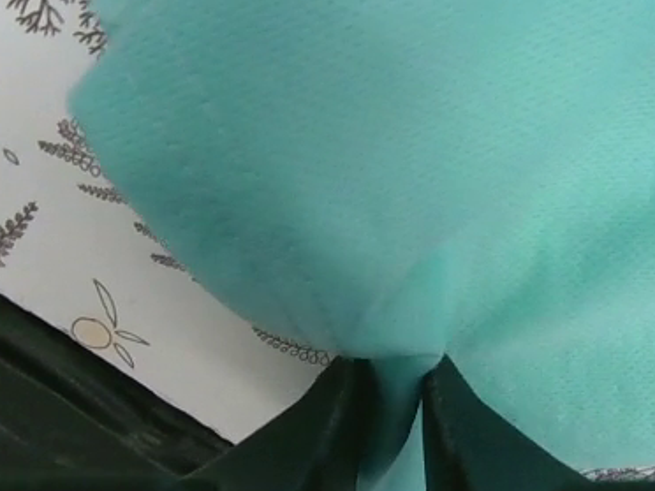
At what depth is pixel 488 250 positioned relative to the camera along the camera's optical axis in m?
0.125

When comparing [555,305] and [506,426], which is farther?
[555,305]

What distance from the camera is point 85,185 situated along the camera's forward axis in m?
0.138

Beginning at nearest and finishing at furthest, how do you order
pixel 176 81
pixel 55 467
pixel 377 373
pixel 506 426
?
pixel 506 426 → pixel 176 81 → pixel 377 373 → pixel 55 467

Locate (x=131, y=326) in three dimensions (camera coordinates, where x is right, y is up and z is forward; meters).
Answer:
(-0.042, -0.017, 0.152)

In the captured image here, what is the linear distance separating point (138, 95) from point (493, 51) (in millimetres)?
59

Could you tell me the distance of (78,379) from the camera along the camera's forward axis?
164 millimetres

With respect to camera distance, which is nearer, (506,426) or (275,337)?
(506,426)

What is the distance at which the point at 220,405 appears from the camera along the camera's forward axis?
0.160 meters

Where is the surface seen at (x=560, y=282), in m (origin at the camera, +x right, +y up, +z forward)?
(0.045, -0.007, 0.130)

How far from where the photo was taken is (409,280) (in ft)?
0.415

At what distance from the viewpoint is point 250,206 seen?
0.410 feet

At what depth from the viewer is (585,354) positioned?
0.452 feet

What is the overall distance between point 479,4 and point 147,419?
12.0 cm

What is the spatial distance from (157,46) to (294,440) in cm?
6.6

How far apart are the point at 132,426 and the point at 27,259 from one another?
0.161ft

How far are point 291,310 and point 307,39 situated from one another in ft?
0.174

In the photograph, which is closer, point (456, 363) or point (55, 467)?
point (456, 363)

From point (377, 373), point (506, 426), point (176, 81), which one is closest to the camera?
point (506, 426)

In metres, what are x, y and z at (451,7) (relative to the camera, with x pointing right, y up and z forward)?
(0.019, 0.037, 0.107)

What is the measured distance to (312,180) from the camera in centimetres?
12.0

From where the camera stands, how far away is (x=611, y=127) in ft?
0.386

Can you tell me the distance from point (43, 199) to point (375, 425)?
79mm
